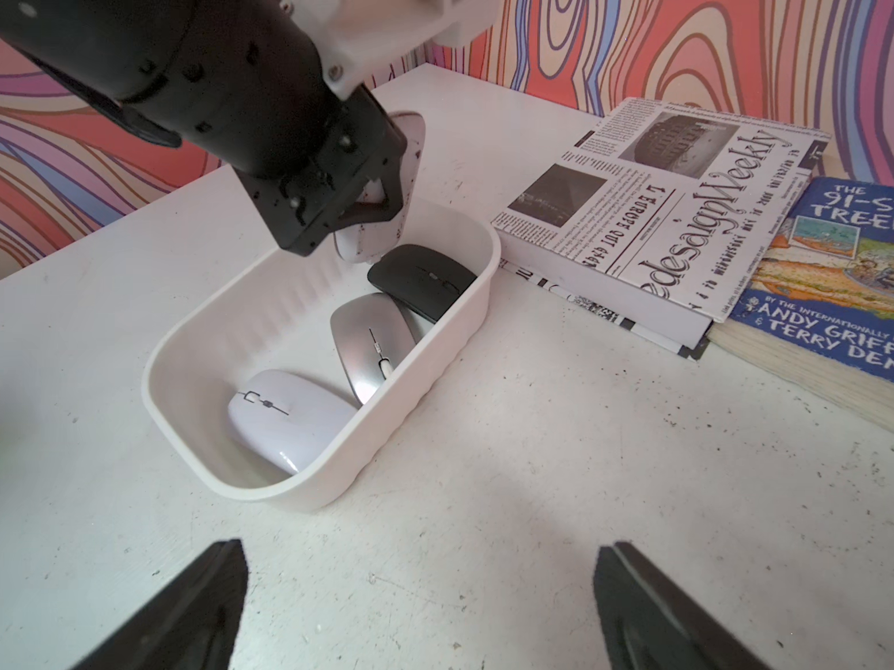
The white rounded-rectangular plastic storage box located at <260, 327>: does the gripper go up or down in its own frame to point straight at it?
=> down
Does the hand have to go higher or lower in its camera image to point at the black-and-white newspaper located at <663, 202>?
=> up
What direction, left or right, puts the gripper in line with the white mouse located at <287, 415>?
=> left
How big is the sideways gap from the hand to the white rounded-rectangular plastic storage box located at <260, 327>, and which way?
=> left: 0.149 m
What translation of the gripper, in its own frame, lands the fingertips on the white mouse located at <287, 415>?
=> left: 0.099 m, down: 0.073 m, forward: 0.156 m
